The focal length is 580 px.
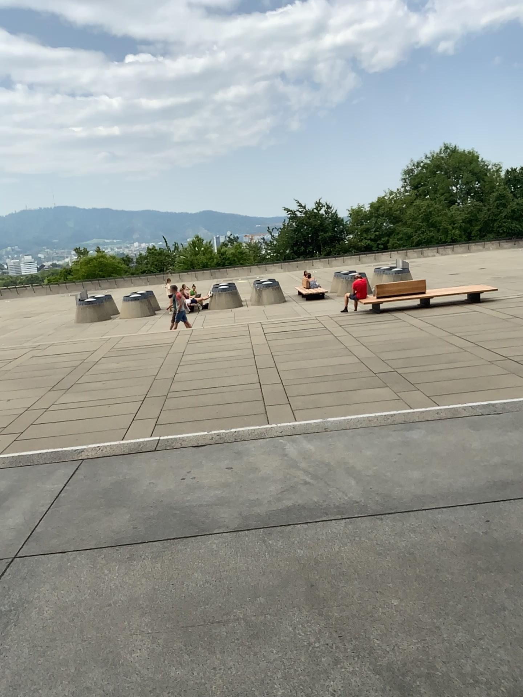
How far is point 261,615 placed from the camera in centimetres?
225

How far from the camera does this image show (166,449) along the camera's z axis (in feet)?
14.5

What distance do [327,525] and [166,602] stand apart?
92 centimetres

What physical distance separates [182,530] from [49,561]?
654 millimetres

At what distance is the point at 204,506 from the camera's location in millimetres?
3248

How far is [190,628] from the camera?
7.23ft

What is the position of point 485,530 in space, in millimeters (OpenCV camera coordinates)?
(1030, 855, 2693)

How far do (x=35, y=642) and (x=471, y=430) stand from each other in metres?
3.00

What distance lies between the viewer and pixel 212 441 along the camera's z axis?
14.7 feet

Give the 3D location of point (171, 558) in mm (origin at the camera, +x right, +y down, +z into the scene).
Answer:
(-429, 1000, 2744)

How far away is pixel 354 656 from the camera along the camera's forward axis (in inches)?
78.0

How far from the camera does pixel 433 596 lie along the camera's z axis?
7.40 ft

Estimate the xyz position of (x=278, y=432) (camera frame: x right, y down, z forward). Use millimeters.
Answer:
(120, 680, 4570)

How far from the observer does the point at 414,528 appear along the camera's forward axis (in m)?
2.80

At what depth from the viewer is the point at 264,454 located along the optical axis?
4.05 meters

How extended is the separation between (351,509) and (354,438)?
1205 millimetres

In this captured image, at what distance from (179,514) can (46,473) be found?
1.31 m
